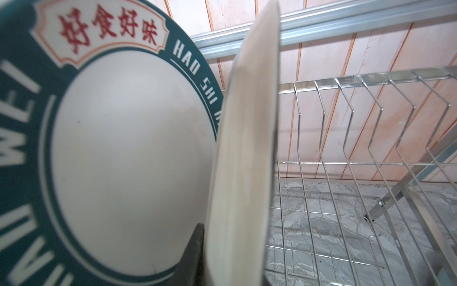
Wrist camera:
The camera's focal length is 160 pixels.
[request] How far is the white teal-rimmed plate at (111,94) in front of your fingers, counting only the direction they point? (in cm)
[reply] approximately 3.2 cm
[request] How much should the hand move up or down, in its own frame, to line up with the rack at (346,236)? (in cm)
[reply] down: 25.1 cm
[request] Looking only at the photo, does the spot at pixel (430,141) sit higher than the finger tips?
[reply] yes
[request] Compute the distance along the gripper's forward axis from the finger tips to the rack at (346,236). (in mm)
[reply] approximately 162 mm
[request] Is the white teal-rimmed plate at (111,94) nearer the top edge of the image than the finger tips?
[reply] yes
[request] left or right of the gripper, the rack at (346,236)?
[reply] right
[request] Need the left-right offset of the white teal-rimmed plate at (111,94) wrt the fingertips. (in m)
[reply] left: 0.059 m
